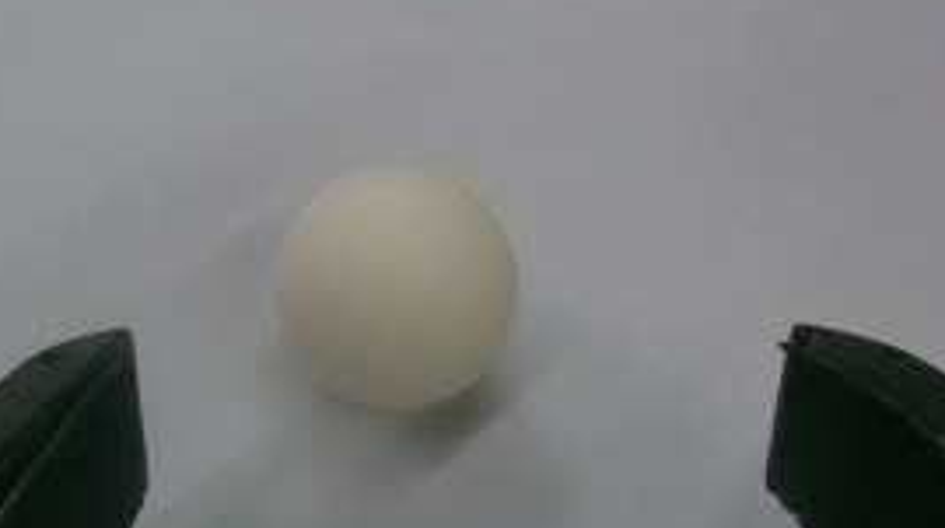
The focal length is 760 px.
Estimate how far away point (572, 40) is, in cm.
20.4
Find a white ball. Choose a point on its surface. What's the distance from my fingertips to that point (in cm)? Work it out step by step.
Where the fingertips would meet: at (451, 361), depth ≈ 11.2 cm
White ball: at (393, 284), depth ≈ 10.9 cm
Forward = object depth − fingertip depth = 10.9 − 11.2 = -0.3 cm
Right of the fingertips ≈ -0.9 cm
Down from the fingertips ≈ -1.1 cm
Total distance = √(forward² + right² + down²) = √((-0.3)² + (-0.9)² + (-1.1)²) = 1.5 cm
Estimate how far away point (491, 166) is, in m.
0.17
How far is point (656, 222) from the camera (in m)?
0.17
